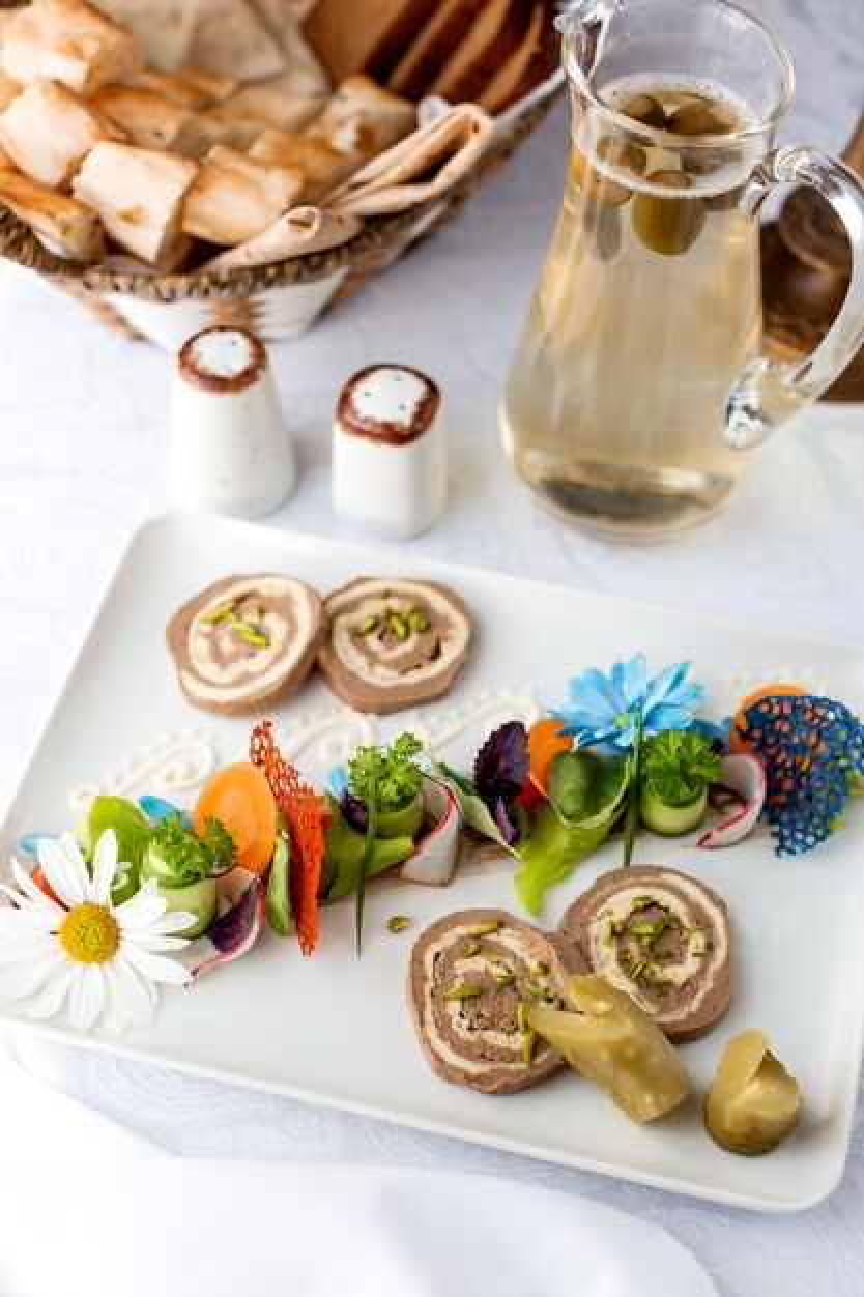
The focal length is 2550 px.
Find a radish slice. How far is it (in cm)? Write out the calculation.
Position in the image: (438, 840)
Opposite edges: (429, 885), (444, 784)
Span in pixels = sqrt((444 - 429)^2 + (885 - 784)^2) = 102 px
Real span: about 3.2 cm
Depth = focal length * real span / span in pixels = 2550 * 3.2 / 102 = 80.0 cm
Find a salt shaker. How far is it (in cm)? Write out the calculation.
Position in the image: (228, 427)
Opposite edges: (216, 328), (241, 516)
Span in pixels = sqrt((241 - 216)^2 + (516 - 328)^2) = 190 px
Real span: about 6.6 cm
Depth = focal length * real span / span in pixels = 2550 * 6.6 / 190 = 88.6 cm
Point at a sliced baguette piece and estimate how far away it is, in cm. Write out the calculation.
Position in the image: (139, 199)
Opposite edges: (98, 146), (181, 260)
Span in pixels = sqrt((181 - 98)^2 + (260 - 146)^2) = 141 px
Real span: about 4.9 cm
Depth = focal length * real span / span in pixels = 2550 * 4.9 / 141 = 88.6 cm
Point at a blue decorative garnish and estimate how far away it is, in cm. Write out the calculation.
Position in the image: (626, 705)
Opposite edges: (556, 715), (701, 688)
Span in pixels = sqrt((701 - 556)^2 + (715 - 688)^2) = 147 px
Real span: about 4.8 cm
Depth = focal length * real span / span in pixels = 2550 * 4.8 / 147 = 83.3 cm
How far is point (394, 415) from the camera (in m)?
0.868
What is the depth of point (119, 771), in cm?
83.2
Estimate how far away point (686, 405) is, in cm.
85.6
